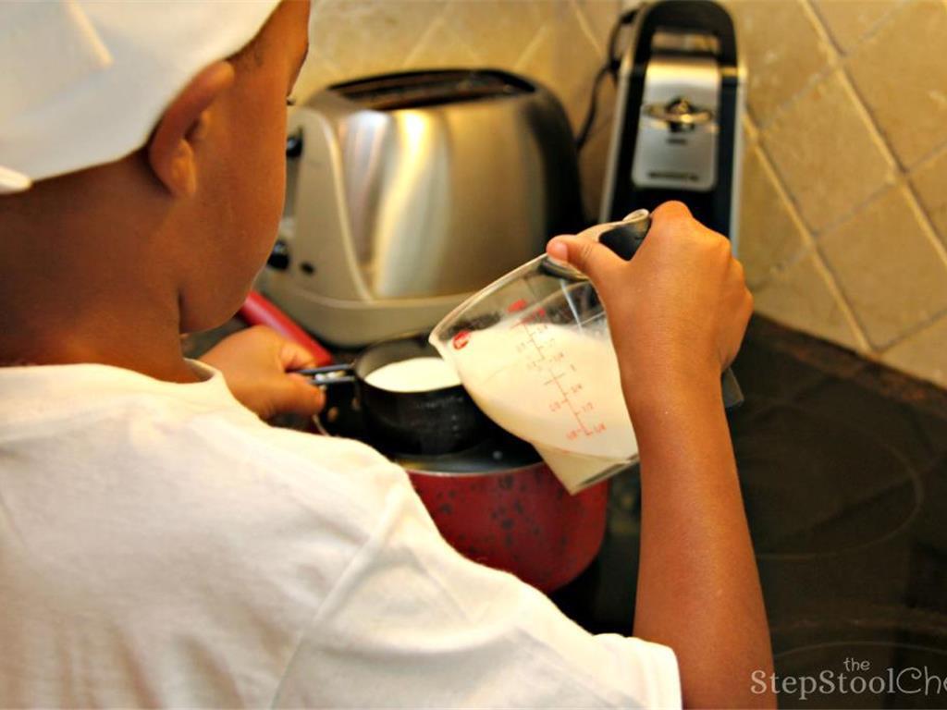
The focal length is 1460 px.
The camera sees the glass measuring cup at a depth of 0.847 m.
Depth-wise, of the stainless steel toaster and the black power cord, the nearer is the stainless steel toaster.
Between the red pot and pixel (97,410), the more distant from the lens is the red pot.
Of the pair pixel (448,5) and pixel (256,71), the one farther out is pixel (448,5).
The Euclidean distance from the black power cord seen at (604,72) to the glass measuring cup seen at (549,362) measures 0.546 m.
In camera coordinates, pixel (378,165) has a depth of 1.129 m.
